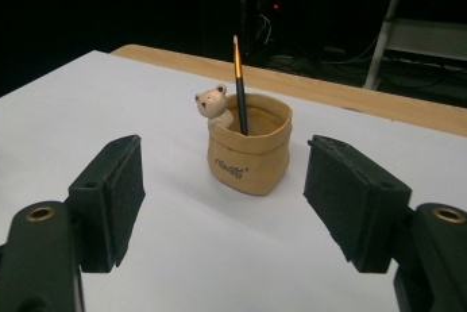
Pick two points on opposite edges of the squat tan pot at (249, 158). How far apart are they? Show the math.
Physical size ~ 10.0 cm
Edges: (246, 192), (252, 93)
Apparent size = sqrt((252 - 246)**2 + (192 - 93)**2) = 99 px
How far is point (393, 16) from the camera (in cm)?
136.2
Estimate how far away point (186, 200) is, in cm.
30.5
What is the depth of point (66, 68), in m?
0.606
